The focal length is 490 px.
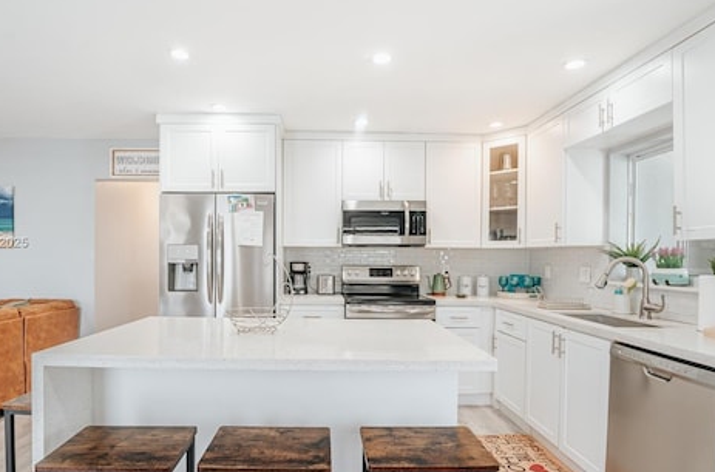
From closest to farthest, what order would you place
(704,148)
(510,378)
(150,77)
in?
1. (704,148)
2. (150,77)
3. (510,378)

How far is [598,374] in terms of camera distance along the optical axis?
2631 mm

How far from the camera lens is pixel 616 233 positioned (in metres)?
3.62

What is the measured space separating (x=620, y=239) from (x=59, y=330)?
471cm

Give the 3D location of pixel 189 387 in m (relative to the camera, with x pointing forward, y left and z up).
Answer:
(1.98, 0.70, -0.63)

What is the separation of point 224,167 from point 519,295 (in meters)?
2.82

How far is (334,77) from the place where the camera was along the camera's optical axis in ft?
10.2

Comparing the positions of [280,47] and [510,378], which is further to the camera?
[510,378]

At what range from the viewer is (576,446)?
2.82 metres

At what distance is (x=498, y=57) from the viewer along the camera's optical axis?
2836mm

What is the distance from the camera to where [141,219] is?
16.3 ft

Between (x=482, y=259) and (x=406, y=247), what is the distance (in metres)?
0.79

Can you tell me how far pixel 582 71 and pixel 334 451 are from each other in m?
2.60

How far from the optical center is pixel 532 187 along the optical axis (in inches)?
165

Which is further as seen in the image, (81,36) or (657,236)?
(657,236)

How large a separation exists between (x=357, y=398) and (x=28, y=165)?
177 inches

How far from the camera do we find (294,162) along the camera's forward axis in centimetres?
446

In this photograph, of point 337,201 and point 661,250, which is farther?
point 337,201

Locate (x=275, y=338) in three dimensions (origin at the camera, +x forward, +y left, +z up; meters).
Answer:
(2.05, 0.35, -0.44)

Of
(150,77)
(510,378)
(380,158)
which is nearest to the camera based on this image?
(150,77)

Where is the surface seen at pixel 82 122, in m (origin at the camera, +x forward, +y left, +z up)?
(4.12, 2.40, 0.99)

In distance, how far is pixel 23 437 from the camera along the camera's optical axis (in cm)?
311

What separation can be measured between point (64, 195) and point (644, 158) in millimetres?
5064
